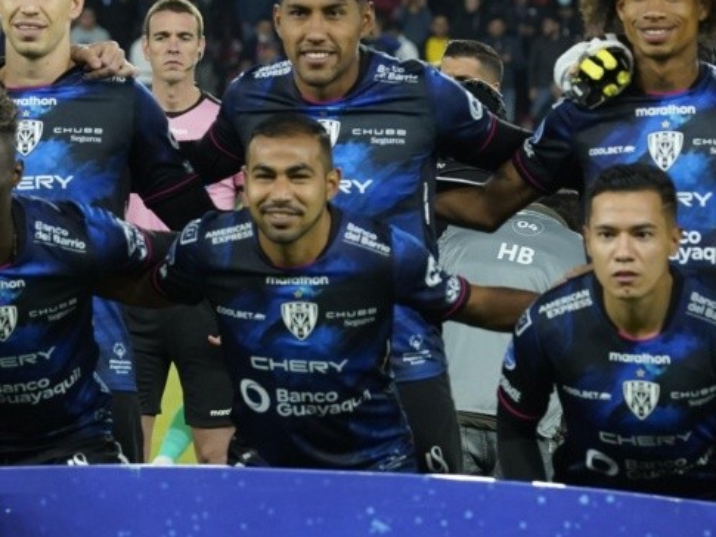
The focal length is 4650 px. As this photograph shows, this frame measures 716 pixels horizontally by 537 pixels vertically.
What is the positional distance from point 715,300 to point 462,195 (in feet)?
6.74

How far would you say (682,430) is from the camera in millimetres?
11598

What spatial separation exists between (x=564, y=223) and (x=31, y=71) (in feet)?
8.84

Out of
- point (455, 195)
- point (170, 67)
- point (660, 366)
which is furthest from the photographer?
point (170, 67)

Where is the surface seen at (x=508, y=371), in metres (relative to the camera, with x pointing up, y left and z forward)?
(-0.26, -0.38, 11.84)

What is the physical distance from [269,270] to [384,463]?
2.14 ft

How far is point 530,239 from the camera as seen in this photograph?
50.3 ft

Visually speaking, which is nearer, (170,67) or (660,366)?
(660,366)

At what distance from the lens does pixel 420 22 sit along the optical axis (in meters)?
50.1

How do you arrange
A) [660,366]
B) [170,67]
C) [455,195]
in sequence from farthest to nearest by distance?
1. [170,67]
2. [455,195]
3. [660,366]

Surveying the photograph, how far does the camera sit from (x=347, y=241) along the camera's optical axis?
38.8 feet

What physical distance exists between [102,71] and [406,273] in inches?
86.7

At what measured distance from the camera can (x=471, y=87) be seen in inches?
611

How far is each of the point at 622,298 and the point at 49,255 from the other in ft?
4.86

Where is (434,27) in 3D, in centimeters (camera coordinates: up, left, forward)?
(261, -83, 5044)

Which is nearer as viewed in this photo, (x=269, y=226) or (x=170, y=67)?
(x=269, y=226)

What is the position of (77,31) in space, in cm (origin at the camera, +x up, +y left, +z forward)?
(244, 288, 4775)

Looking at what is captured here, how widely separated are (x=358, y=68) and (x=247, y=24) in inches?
1488

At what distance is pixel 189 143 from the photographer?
556 inches

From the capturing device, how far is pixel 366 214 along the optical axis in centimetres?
1293

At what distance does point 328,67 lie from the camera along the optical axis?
13.0 meters

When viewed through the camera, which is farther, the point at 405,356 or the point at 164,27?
the point at 164,27

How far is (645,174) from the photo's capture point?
37.3 ft
